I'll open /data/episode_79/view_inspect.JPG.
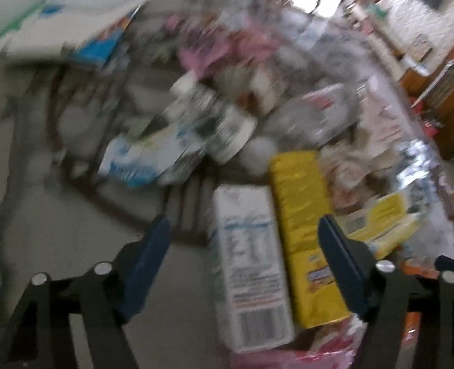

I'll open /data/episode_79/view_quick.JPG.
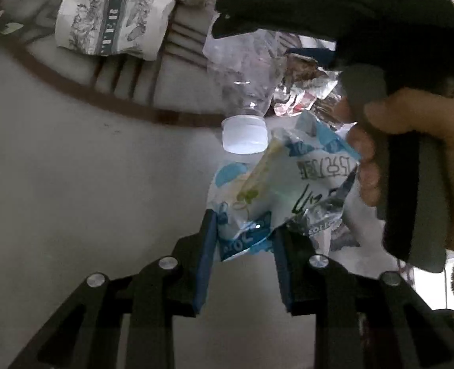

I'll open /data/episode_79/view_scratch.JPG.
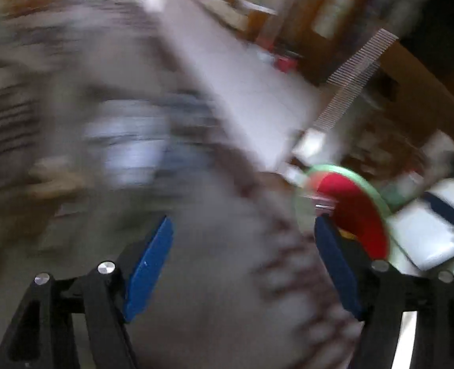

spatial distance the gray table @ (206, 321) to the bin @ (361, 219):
44 cm
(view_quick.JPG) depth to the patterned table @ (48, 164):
11 cm
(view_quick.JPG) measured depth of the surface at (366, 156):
11 cm
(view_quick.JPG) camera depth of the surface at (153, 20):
12 cm
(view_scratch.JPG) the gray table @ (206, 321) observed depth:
18 cm
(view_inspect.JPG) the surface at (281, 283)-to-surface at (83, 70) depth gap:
11 cm
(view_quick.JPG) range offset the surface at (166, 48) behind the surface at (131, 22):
5 cm
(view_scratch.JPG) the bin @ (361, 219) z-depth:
49 cm
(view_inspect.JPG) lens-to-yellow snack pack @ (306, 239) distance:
16 cm
